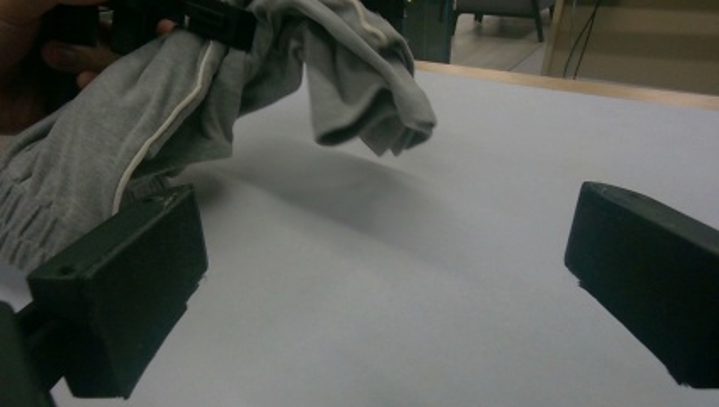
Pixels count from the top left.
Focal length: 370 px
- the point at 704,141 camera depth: 29.4 centimetres.
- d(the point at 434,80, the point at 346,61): 26.9 centimetres.
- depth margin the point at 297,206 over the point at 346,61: 4.6 centimetres.
